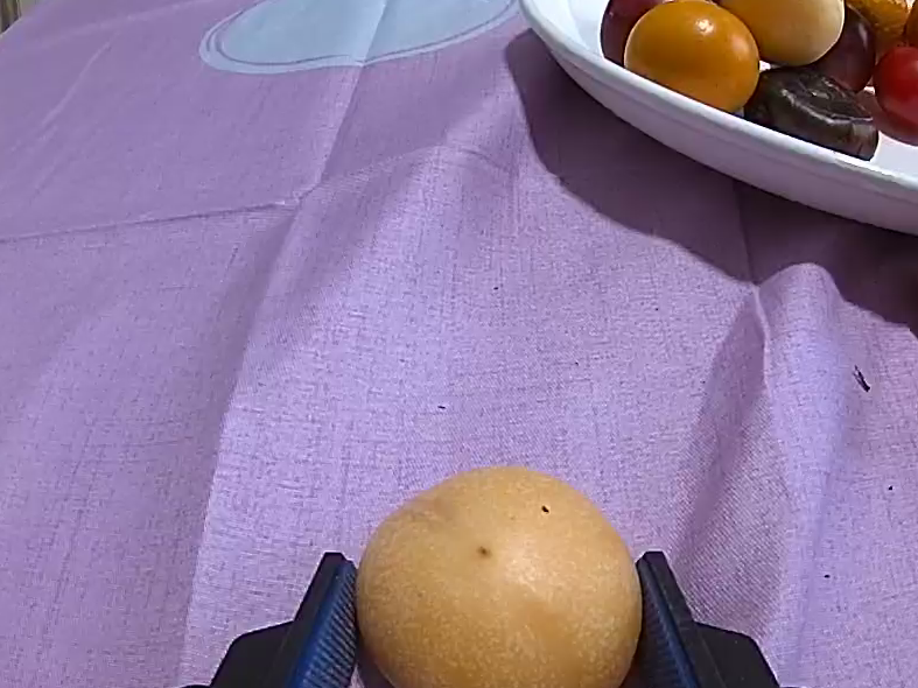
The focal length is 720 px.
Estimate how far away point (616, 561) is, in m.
0.108
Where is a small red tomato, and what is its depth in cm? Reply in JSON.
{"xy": [913, 86], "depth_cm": 19.9}
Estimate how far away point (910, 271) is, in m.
0.179
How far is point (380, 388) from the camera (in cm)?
16.2
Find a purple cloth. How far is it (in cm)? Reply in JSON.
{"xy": [162, 317], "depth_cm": 18.5}
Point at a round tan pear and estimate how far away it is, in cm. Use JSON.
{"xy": [499, 585], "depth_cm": 10.0}
